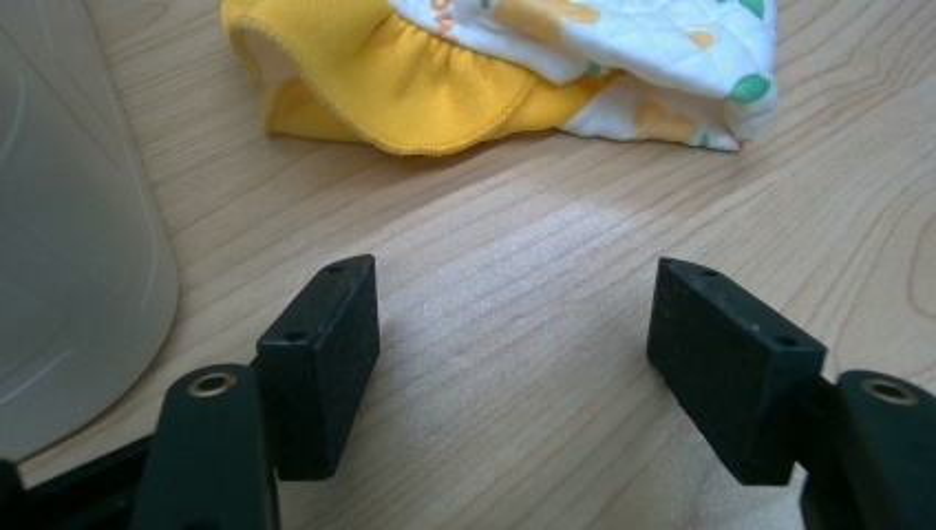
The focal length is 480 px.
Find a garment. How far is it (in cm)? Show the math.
Position in the image: (519, 67)
Opposite edges: (252, 77), (773, 77)
Span in the image = 773 − 252 = 521 px
True span ≈ 12.8 cm
Distance = focal length × true span / span in the image = 480 × 12.8 / 521 = 11.8 cm
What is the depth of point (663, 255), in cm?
12.0
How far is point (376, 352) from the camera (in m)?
0.105
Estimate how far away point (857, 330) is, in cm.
11.1
